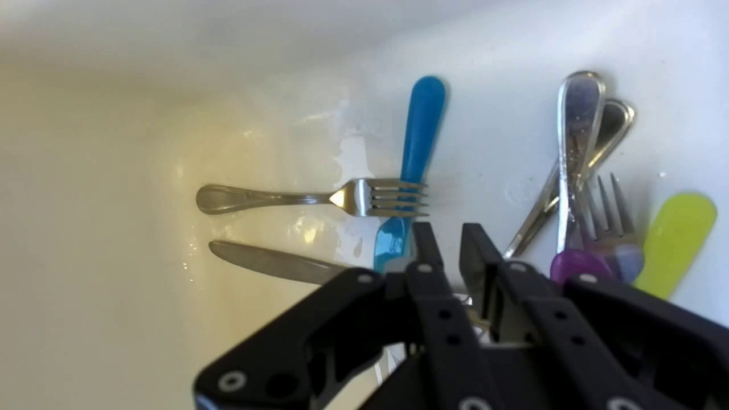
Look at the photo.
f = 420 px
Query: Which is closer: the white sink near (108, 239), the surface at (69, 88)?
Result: the surface at (69, 88)
